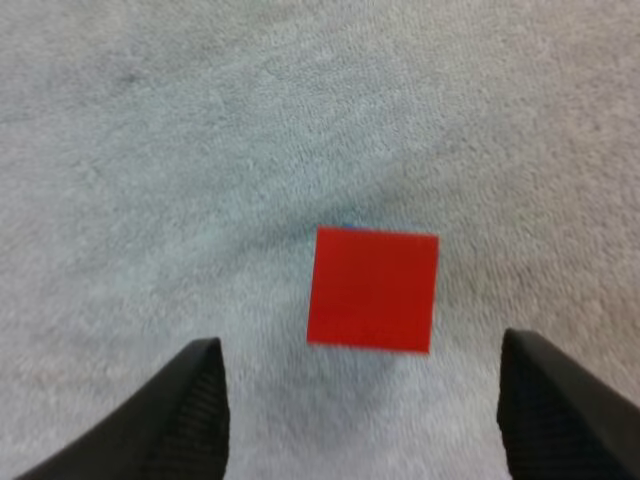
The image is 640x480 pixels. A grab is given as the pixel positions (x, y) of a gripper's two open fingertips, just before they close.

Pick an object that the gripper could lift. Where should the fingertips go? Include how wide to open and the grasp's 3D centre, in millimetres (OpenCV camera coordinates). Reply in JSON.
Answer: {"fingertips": [[292, 285], [462, 299]], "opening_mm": 63, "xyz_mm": [18, 16, 227]}

